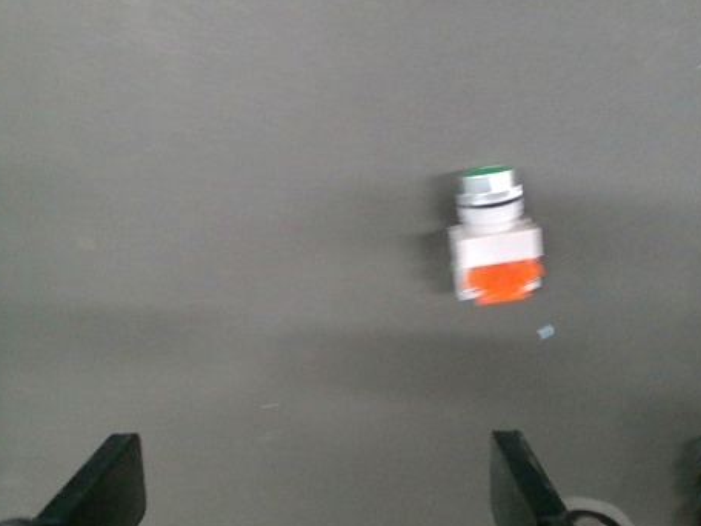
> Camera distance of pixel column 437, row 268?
Pixel column 437, row 268 sits about 313 mm away.
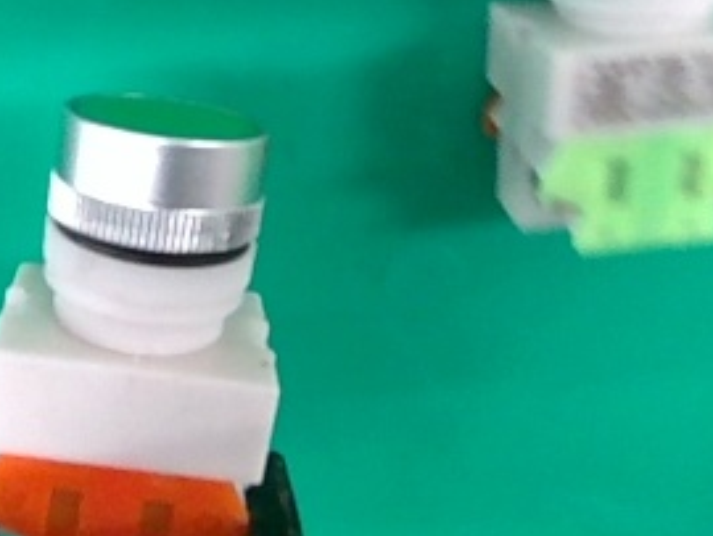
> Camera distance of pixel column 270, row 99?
Pixel column 270, row 99 sits about 178 mm away.
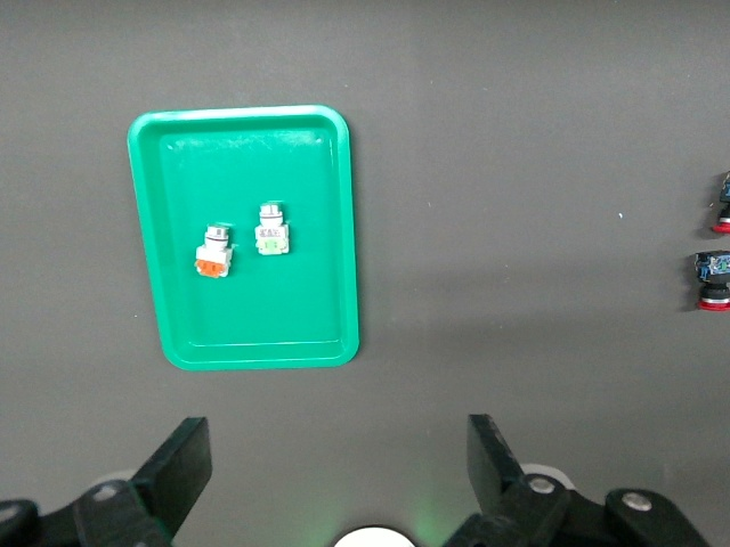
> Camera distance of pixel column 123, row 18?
Pixel column 123, row 18 sits about 511 mm away.
